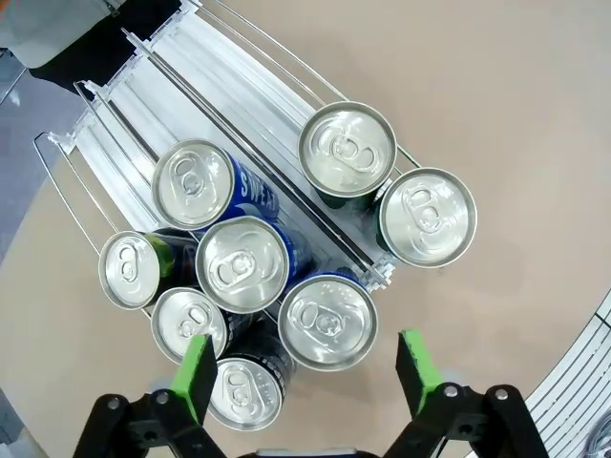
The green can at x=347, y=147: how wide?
2.0 in.
